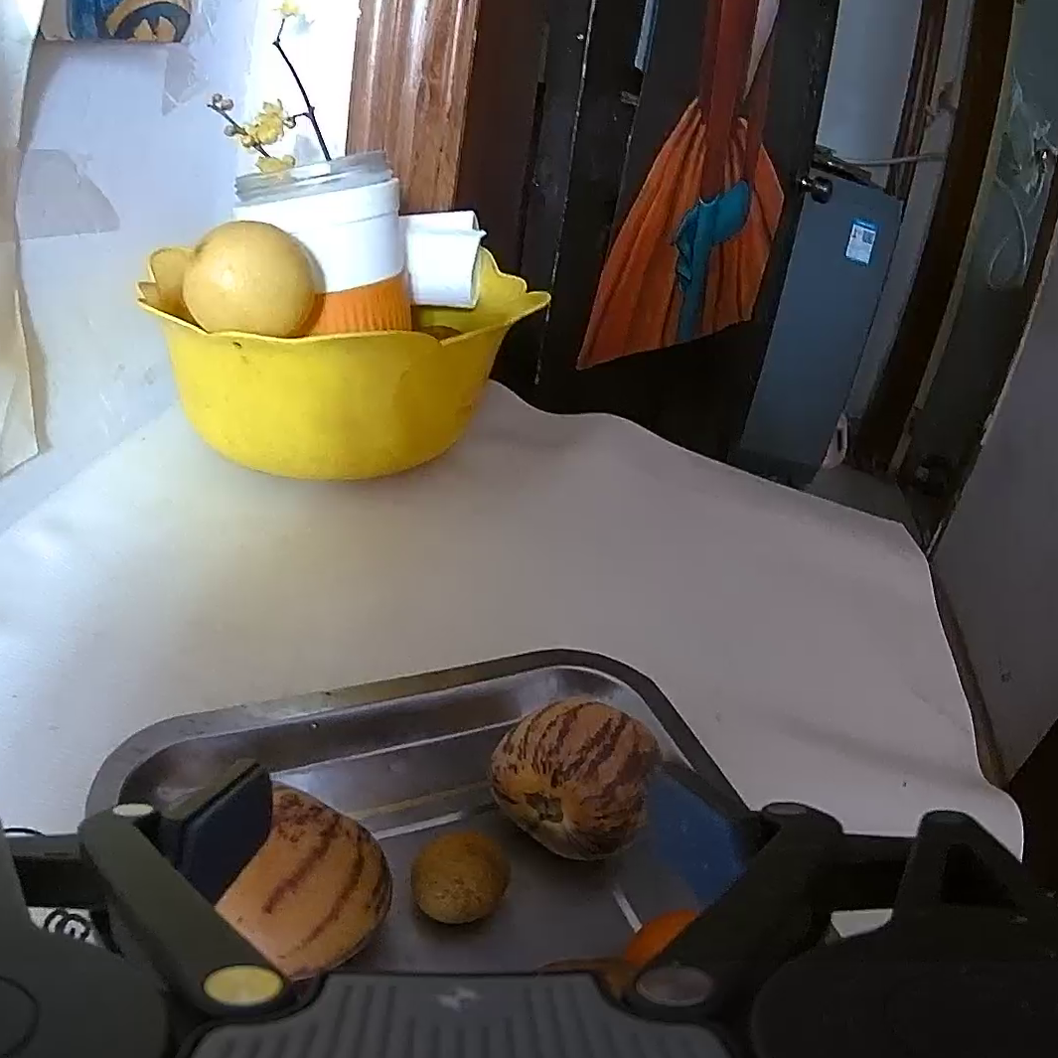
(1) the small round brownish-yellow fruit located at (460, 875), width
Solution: 1 in
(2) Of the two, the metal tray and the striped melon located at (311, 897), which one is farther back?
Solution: The metal tray
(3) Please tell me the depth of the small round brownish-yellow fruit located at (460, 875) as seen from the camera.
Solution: 8 in
